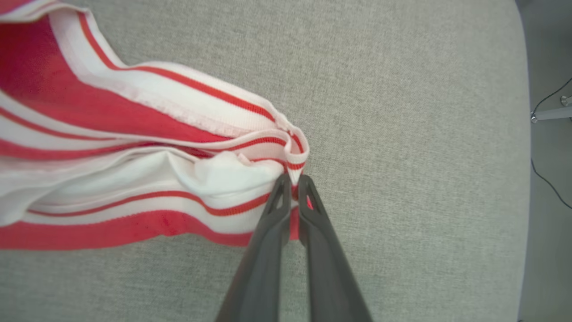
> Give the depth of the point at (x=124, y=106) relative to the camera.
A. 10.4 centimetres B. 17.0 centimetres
A. 10.4 centimetres
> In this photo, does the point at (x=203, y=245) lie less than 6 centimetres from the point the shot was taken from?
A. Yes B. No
B. No
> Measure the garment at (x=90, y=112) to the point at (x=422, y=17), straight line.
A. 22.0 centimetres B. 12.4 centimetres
A. 22.0 centimetres
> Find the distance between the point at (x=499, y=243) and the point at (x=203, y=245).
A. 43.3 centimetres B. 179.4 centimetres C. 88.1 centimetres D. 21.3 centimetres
D. 21.3 centimetres
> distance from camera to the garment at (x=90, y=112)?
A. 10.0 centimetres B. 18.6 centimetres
A. 10.0 centimetres
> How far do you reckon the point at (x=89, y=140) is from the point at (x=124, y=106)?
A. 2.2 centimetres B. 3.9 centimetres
A. 2.2 centimetres
